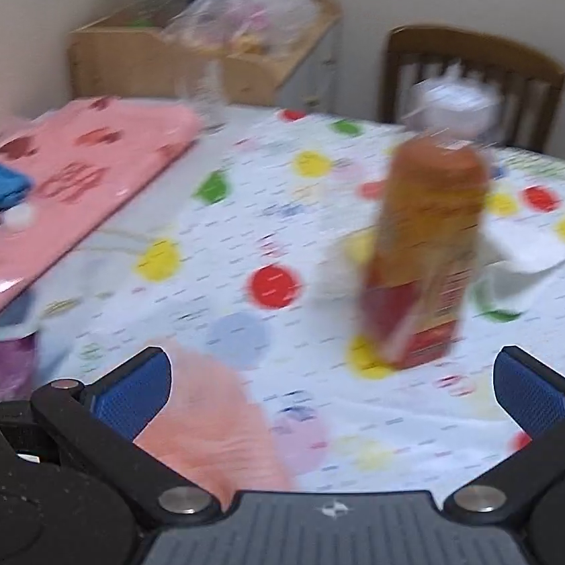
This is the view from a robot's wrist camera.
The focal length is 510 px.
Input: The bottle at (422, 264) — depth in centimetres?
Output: 28.9 centimeters.
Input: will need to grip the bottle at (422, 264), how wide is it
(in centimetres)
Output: 5.8 centimeters.
